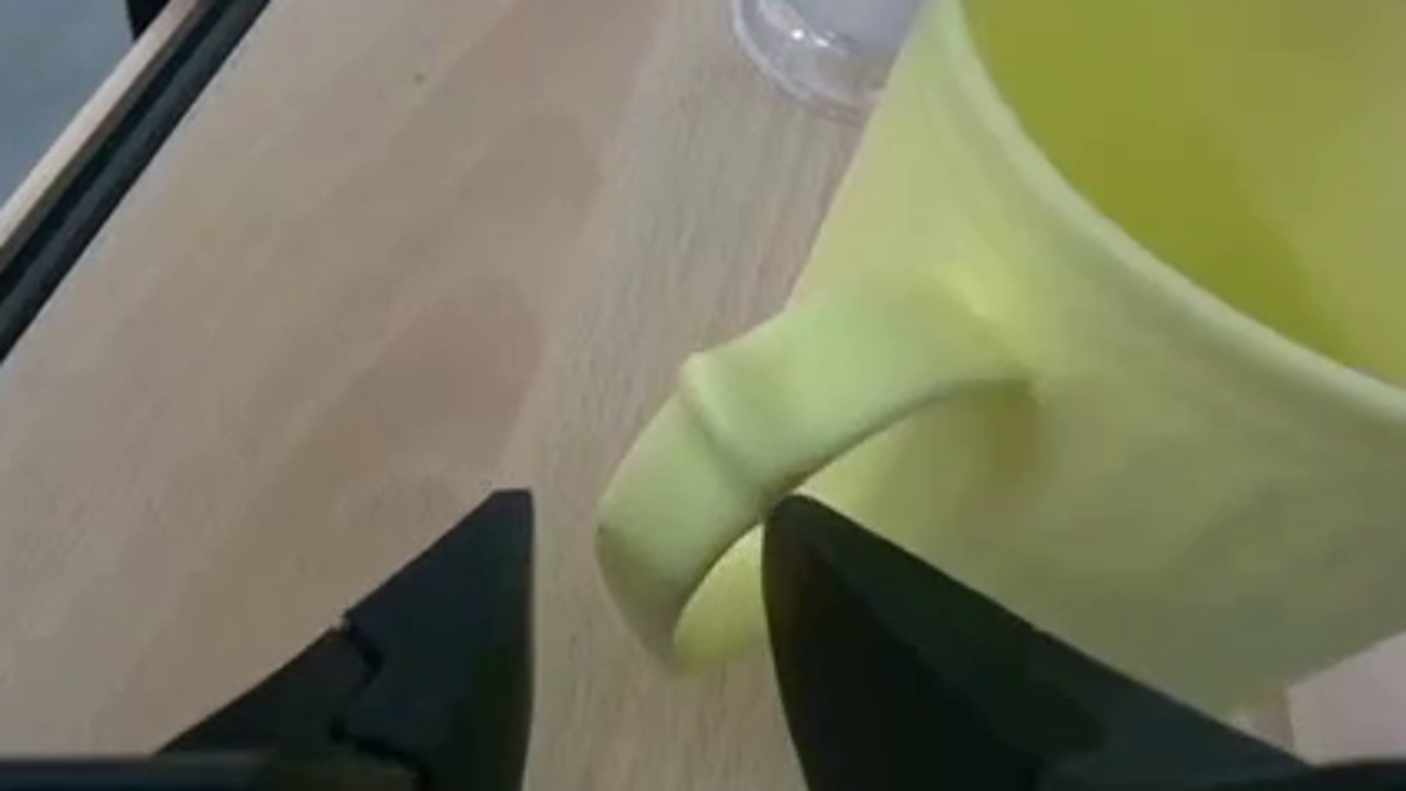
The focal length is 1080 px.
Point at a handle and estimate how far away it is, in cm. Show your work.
Position in the image: (872, 350)
Edges: (619, 601), (938, 290)
Span in the image = sqrt((938 - 619)**2 + (601 - 290)**2) = 446 px
Physical span ~ 4.0 cm
Distance from the camera = focal length * physical span / span in the image = 1080 * 4.0 / 446 = 9.7 cm
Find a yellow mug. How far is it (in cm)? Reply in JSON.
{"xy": [1178, 360], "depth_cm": 8.7}
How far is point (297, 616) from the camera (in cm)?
15.1
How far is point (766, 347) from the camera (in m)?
0.091
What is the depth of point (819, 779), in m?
0.090
